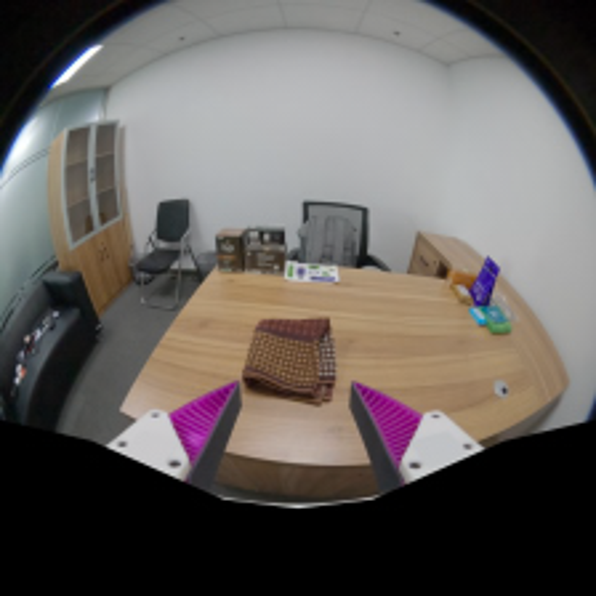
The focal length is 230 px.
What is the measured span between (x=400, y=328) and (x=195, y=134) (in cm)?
205.6

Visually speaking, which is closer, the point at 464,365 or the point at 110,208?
the point at 464,365

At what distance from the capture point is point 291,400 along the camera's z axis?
42.9cm

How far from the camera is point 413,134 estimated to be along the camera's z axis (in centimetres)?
138.1

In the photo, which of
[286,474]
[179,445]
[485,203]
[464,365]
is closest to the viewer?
[179,445]

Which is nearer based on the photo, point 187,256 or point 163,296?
point 163,296

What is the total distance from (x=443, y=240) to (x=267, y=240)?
4.328 feet

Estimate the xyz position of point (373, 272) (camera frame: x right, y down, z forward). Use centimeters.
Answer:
(30.1, -9.7, 89.5)

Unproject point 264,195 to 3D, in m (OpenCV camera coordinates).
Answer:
(-0.277, -0.834, 1.776)

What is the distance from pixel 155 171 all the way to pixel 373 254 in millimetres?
2199

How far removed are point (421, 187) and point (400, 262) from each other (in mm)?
732

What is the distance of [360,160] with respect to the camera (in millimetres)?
1573

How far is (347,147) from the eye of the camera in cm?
152.2

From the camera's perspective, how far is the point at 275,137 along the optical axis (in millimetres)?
1500

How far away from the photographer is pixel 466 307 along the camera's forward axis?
2.384 ft

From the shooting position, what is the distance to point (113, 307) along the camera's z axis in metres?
1.75

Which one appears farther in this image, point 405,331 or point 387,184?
point 387,184

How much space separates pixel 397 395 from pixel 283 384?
247 millimetres

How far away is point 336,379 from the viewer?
0.47m

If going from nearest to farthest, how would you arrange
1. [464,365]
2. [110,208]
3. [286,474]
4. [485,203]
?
[286,474], [464,365], [485,203], [110,208]

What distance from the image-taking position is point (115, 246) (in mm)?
1752

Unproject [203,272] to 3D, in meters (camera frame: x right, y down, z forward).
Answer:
(-0.839, -0.216, 1.939)

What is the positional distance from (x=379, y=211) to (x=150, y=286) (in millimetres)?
2327
